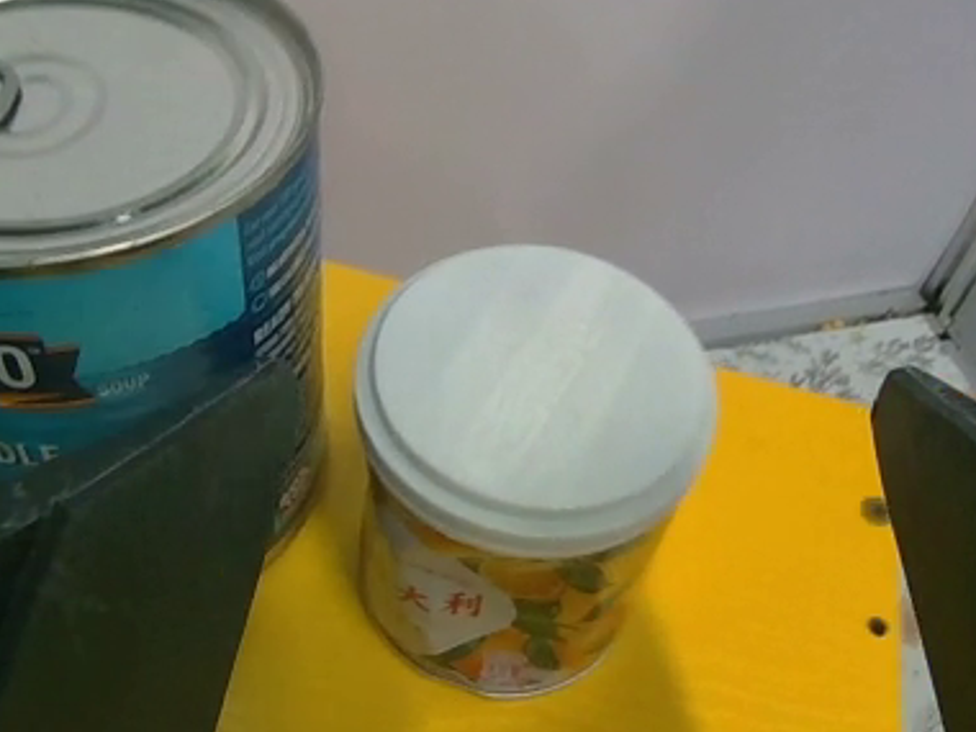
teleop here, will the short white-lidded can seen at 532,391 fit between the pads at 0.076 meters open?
Yep
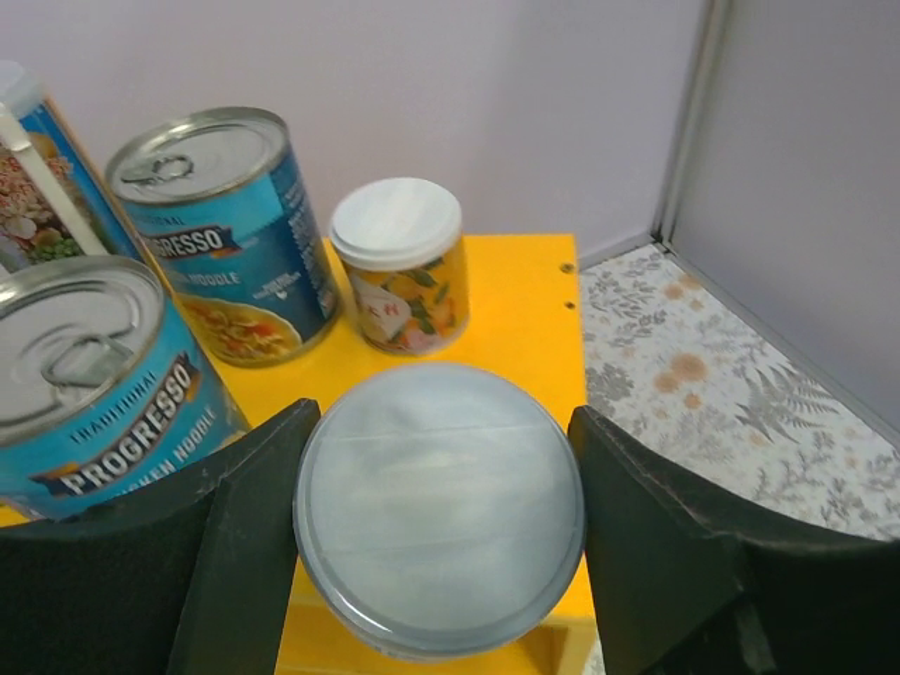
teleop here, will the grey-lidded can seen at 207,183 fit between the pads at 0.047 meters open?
Nope
